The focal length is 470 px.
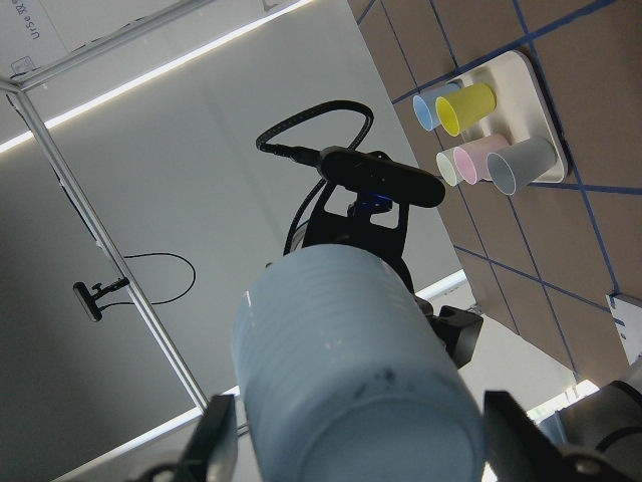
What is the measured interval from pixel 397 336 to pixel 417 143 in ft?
4.124

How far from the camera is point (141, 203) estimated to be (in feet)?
7.934

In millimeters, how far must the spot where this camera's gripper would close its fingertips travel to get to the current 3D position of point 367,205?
181

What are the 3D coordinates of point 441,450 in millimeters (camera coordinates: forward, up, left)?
(117, -53, -30)

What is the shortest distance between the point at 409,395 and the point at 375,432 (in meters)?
0.012

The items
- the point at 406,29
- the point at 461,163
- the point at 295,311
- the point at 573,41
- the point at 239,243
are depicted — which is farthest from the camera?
the point at 239,243

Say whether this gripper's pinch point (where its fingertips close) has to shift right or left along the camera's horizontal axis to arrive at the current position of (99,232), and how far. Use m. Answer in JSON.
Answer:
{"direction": "left", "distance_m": 0.638}

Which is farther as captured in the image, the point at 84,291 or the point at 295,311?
the point at 84,291

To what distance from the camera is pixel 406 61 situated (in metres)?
1.113

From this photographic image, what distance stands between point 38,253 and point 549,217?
2388 mm

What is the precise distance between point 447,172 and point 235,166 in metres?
1.646

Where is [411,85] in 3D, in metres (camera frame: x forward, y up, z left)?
(1.159, 0.385, -0.220)

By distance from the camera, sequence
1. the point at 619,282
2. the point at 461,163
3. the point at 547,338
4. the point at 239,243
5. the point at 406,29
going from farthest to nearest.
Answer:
the point at 239,243 > the point at 547,338 > the point at 406,29 > the point at 461,163 > the point at 619,282

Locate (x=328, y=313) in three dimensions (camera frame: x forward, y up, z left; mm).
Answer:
(133, -21, -2)

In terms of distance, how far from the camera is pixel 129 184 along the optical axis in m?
2.395

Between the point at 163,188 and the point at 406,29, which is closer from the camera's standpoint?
the point at 406,29

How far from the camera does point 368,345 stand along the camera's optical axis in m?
0.117

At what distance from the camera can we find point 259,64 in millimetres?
2351

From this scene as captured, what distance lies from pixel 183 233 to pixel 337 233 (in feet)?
7.443

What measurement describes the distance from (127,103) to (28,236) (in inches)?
32.70

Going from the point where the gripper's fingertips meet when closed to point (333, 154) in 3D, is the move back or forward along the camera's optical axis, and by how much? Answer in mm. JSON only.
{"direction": "forward", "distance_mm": 146}

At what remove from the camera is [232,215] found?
2.472m

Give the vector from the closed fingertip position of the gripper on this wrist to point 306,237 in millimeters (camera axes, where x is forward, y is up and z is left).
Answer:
(185, 60, 24)

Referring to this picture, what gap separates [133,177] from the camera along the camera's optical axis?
239.1cm

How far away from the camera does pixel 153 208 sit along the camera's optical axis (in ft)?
7.965

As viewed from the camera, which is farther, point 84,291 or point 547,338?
point 84,291

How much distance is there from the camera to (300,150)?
329 millimetres
